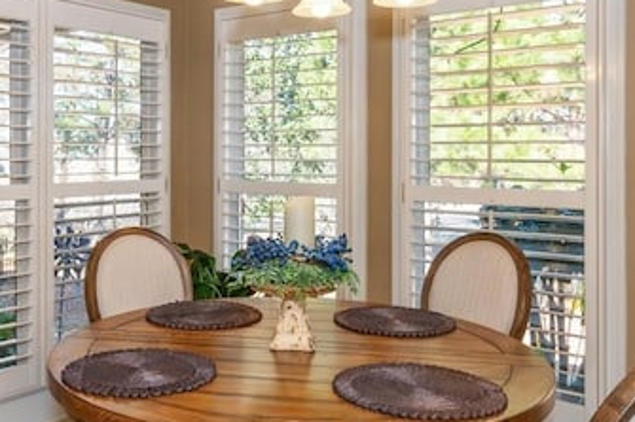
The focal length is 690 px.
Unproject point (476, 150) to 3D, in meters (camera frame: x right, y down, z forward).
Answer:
(0.68, -0.27, 3.06)

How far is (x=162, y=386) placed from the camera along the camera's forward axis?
1581mm

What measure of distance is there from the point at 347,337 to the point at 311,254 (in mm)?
353

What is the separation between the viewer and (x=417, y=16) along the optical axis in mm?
3158

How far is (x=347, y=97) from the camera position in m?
3.38

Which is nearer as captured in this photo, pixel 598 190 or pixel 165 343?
pixel 165 343

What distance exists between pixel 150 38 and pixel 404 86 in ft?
4.89

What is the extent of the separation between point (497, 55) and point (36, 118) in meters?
2.10

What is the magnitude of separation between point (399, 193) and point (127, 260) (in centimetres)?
130

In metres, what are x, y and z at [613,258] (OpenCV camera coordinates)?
(1.12, 0.17, 2.81)

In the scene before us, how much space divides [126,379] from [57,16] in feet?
7.34

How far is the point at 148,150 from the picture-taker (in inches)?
150

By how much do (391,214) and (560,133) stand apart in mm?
826

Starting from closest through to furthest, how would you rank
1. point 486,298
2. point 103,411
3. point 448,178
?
point 103,411 < point 486,298 < point 448,178

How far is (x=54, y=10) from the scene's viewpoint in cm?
317

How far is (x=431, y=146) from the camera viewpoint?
3.19 meters

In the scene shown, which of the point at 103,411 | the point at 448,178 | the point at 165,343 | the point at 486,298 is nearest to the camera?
the point at 103,411

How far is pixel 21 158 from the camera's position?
308 centimetres

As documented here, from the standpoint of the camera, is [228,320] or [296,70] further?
[296,70]

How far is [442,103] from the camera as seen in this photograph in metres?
3.13

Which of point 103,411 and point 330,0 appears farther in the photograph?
point 330,0

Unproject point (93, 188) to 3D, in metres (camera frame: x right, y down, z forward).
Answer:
(-1.16, -0.12, 3.45)

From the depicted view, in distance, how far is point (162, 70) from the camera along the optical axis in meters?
3.82
